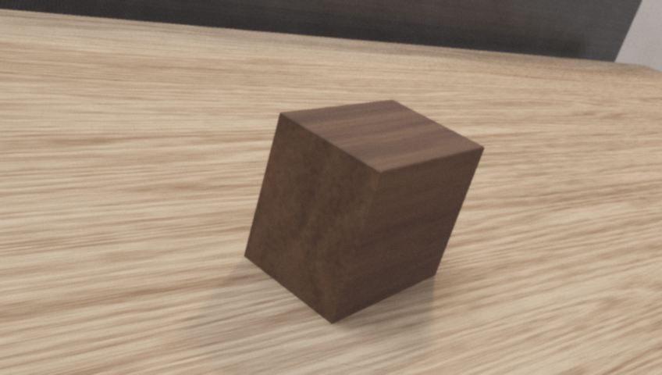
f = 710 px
### Report the depth value at the point at column 269, row 229. I need it in centimeters. Leave out the unit.
30

### Report the depth value at the block at column 358, row 203. I need it in centimeters. Leave out the unit.
26

### Report the depth value at the point at column 172, row 295. I need it in centimeters. Leave out the unit.
27

### Report the depth value at the point at column 422, row 223. I need it in centimeters. Leave out the unit.
30

